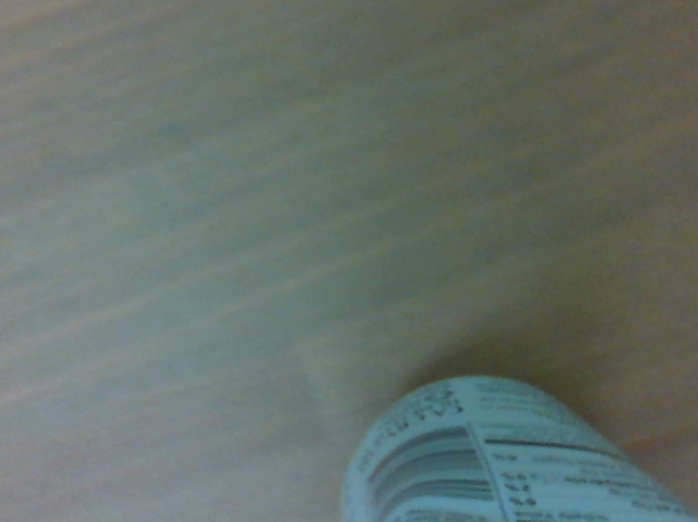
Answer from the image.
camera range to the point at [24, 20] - 257 millimetres
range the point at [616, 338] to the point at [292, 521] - 84 millimetres
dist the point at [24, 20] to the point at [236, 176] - 58 millimetres
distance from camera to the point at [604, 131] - 255 millimetres
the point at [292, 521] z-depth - 270 millimetres
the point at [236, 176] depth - 260 millimetres
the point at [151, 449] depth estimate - 269 millimetres
